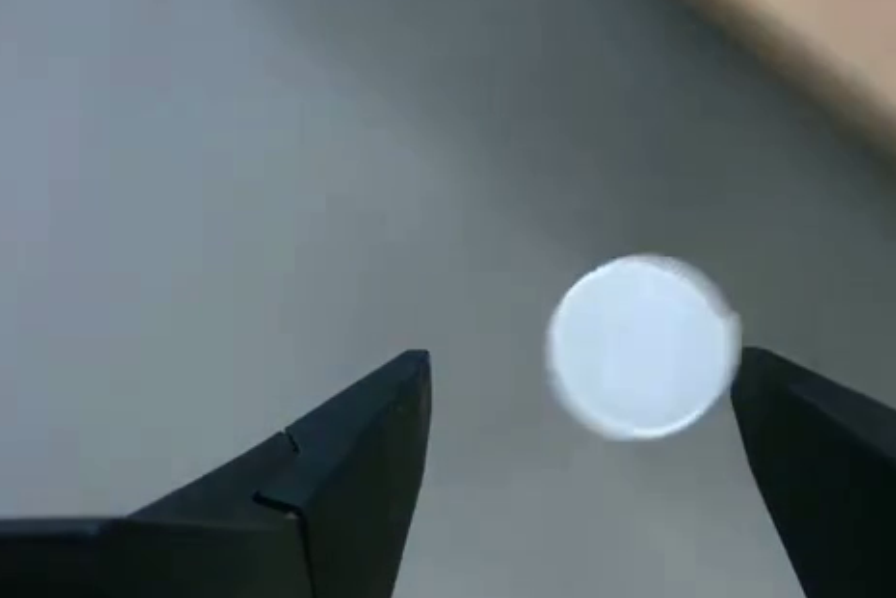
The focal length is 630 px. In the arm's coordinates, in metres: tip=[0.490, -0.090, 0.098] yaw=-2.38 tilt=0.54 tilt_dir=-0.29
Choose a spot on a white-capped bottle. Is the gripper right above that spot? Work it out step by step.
White-capped bottle: pixel (642, 346)
Spot straight below the gripper: (594, 383)
Offset right in the picture: about 0.010 m
Offset up in the picture: about 0.007 m
Picture right, in the arm's axes = (cos(yaw), sin(yaw)) = (cos(-2.38), sin(-2.38)) = (-0.724, -0.690)
Picture up, in the arm's axes = (-sin(yaw), cos(yaw)) = (0.690, -0.724)
Move = offset right * picture right + offset up * picture up = 0.010 * (-0.724, -0.690) + 0.007 * (0.690, -0.724) = (-0.002, -0.012) m
New position = tip + move = (0.490, -0.090) + (-0.002, -0.012) = (0.488, -0.102) m
Length of the move = sqrt((-0.002)^2 + (-0.012)^2) = 0.012 m
Lined up (within 0.02 m)? 0.012 < 0.02, so yes
